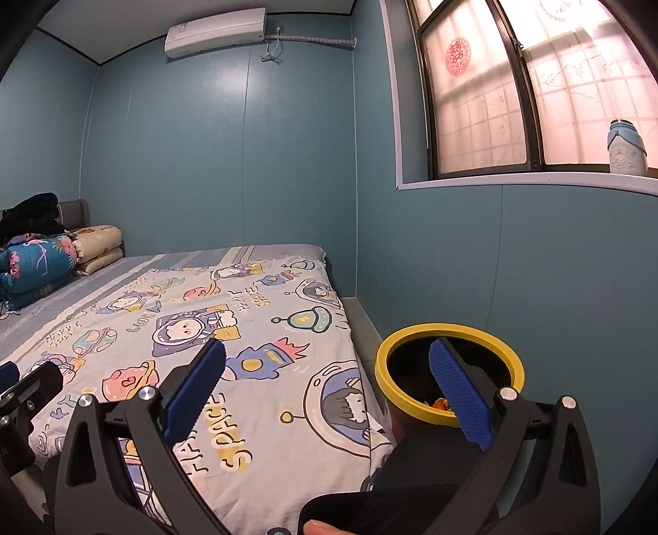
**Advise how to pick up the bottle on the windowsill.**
Grip its body gently and keep it upright.

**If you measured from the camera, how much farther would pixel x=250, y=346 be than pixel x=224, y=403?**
0.194 meters

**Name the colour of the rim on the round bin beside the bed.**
Yellow

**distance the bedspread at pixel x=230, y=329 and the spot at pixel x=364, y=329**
1.083 meters

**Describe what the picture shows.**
A bedroom with blue walls holds a bed with a cartoon-print cover, folded bedding, a round bin, a window with a bottle on its sill and a wall-mounted air conditioner, with gripper jaws in the foreground.

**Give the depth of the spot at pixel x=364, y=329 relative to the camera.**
1.575 meters

